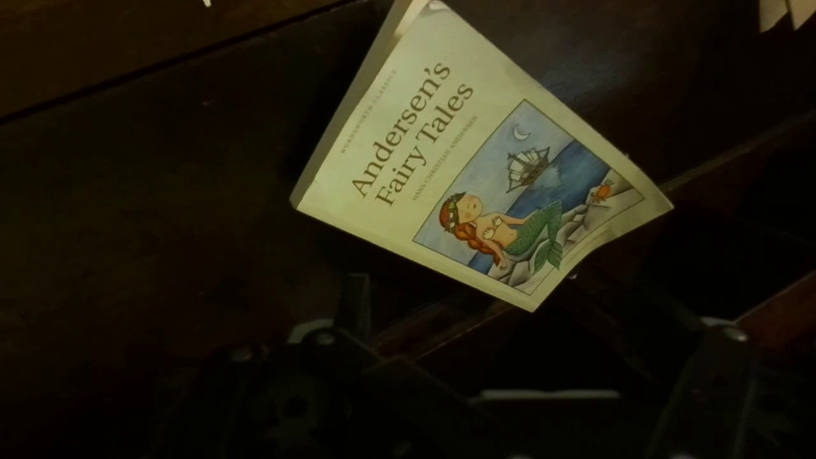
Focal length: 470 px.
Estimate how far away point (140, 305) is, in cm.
28.2
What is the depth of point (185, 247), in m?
0.28
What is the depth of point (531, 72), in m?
0.33
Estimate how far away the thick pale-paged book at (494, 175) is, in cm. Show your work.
Physical size ≈ 12.3 cm
Edges: (442, 272), (542, 87)
Apparent size = √((542 - 442)² + (272 - 87)²) = 210 px
Depth = focal length × physical size / apparent size = 470 × 12.3 / 210 = 27.5 cm
